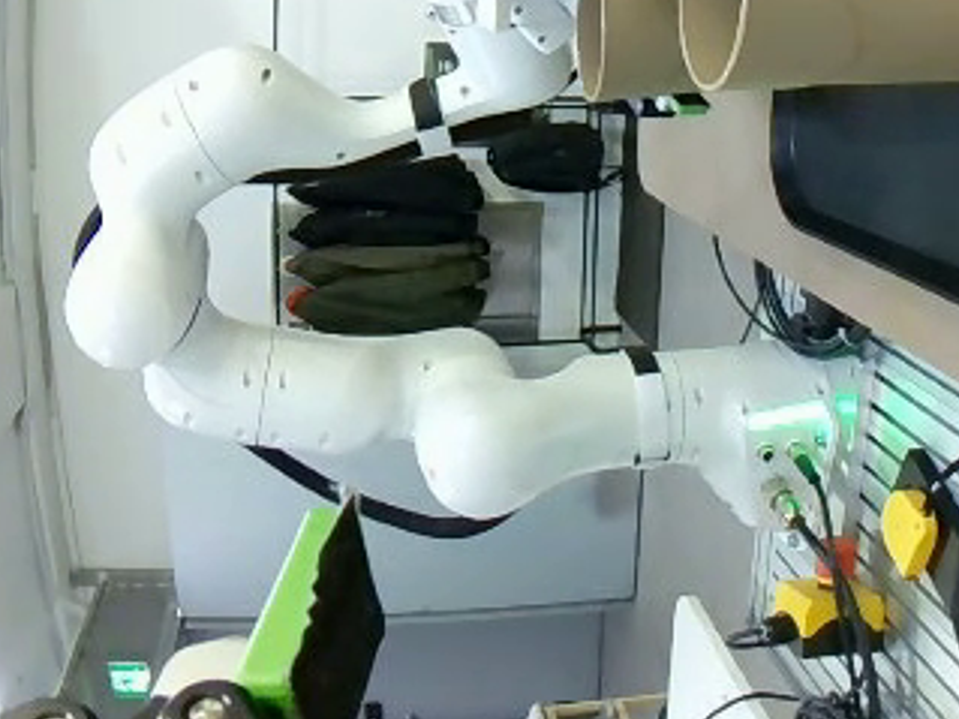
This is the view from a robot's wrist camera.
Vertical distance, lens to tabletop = 12.0 inches.
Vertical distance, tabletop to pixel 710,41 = 6.0 inches.
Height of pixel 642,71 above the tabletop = 5.2 inches.
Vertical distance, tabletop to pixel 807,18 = 5.3 inches.
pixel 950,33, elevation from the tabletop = 2.5 inches.
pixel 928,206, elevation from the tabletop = 0.0 inches.
